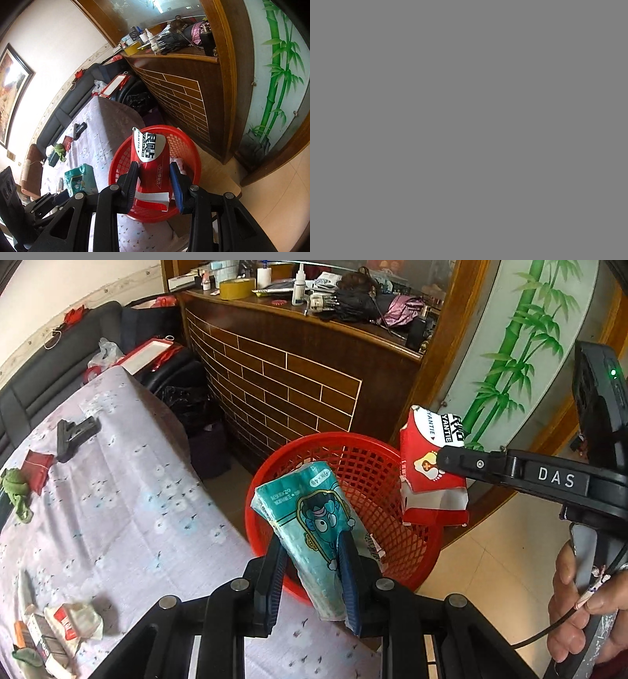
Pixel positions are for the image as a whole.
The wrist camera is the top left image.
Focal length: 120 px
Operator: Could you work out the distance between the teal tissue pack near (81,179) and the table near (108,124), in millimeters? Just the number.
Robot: 378
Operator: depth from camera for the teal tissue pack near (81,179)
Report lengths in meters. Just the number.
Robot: 0.145
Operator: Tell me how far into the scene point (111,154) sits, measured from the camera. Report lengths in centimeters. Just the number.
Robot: 35.7
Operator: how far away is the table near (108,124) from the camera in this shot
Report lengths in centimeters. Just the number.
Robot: 49.6
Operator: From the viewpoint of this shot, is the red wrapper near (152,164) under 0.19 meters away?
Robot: yes
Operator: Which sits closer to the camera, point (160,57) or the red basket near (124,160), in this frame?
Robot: red basket near (124,160)
